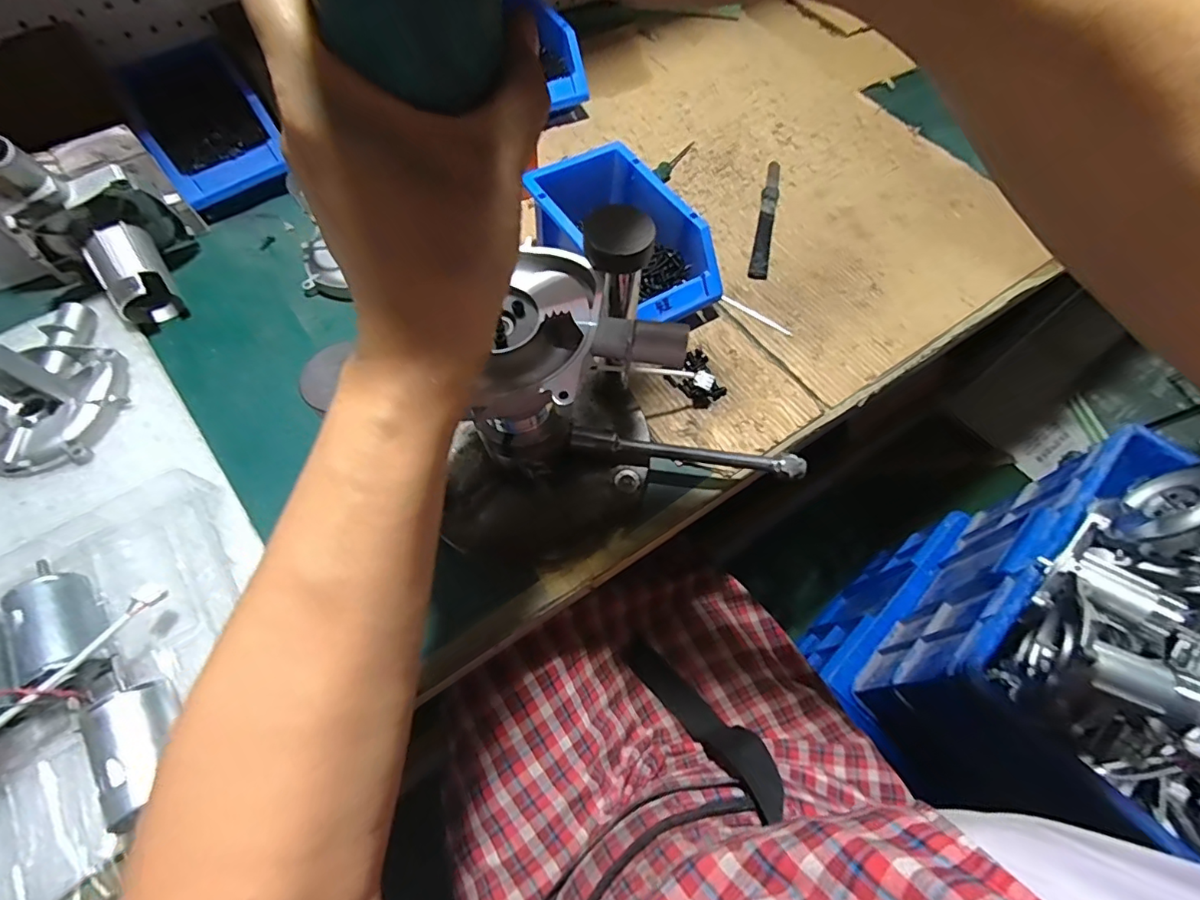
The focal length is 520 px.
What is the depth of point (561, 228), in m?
0.461
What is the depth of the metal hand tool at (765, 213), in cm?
56.9
